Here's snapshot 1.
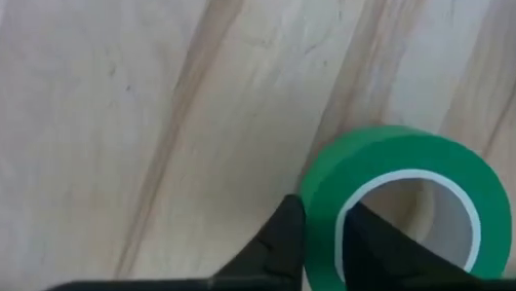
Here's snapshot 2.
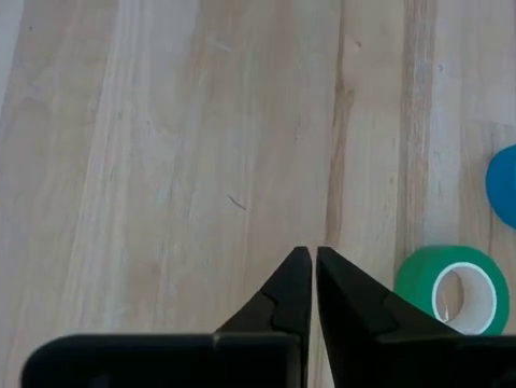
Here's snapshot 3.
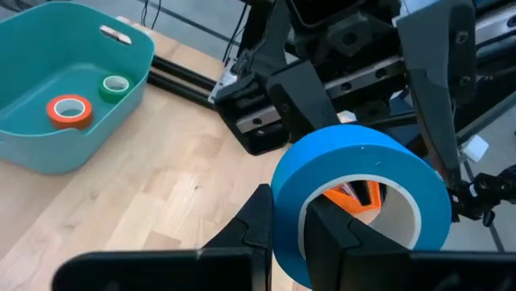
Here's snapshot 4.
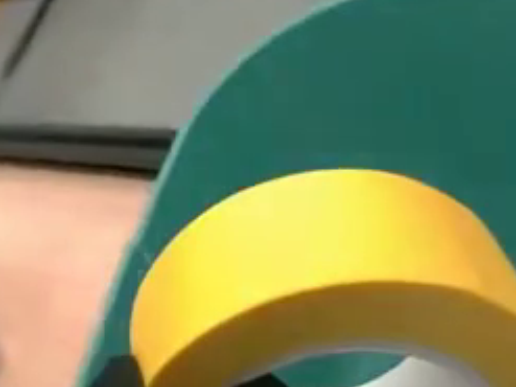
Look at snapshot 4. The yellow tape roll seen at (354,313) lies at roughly 3 inches from the camera.
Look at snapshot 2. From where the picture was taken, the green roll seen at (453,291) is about 9 inches away.
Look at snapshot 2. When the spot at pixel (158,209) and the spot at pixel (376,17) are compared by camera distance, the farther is the spot at pixel (376,17).
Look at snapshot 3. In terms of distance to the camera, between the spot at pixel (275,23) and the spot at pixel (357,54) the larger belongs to the spot at pixel (275,23).
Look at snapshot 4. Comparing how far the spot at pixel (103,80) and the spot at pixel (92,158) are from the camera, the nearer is the spot at pixel (92,158).
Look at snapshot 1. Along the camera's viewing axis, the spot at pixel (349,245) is 3 inches out.
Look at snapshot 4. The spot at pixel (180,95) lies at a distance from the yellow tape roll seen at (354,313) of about 65 inches.
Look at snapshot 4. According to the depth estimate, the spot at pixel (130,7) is 79 inches from the camera.
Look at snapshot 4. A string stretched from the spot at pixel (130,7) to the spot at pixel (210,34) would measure 14 inches.
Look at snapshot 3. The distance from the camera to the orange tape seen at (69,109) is 17 inches.
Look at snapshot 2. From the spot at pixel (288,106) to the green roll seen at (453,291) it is 6 inches.
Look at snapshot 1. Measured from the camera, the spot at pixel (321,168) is 4 inches away.
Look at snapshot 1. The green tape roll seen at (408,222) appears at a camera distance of 5 inches.
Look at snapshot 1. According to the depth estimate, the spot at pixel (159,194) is 4 inches from the camera.
